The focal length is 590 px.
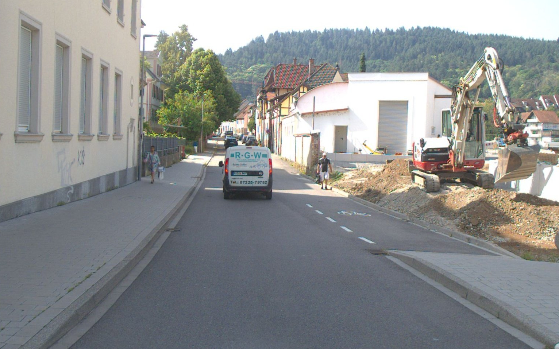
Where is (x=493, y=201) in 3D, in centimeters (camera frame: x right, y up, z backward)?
(542, -65, -1494)

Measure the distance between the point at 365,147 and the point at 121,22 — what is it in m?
27.3

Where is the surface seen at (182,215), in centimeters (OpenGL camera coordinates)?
(-254, -103, -1551)

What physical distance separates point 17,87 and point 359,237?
740cm

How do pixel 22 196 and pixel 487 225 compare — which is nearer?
pixel 22 196

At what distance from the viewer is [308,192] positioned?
85.4 ft

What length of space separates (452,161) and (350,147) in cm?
2757

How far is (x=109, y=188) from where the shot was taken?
20.4 m

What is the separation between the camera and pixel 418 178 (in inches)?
798

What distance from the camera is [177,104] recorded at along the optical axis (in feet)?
250

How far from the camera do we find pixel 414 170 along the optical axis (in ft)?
68.1

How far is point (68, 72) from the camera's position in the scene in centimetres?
1515

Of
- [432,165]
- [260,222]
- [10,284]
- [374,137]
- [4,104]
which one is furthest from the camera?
[374,137]

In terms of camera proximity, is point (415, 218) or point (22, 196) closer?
point (22, 196)

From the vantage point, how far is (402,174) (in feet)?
81.7

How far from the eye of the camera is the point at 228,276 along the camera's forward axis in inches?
302

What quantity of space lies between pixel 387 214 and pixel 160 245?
944 cm

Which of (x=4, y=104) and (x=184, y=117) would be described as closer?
(x=4, y=104)

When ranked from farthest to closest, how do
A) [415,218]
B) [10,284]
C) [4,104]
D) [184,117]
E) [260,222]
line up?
[184,117] → [415,218] → [260,222] → [4,104] → [10,284]

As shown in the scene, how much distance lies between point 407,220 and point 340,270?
28.1 ft

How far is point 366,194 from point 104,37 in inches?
449

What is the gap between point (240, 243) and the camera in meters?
10.6

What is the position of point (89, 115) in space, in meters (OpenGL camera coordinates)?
(-5.71, 1.70, -17.62)
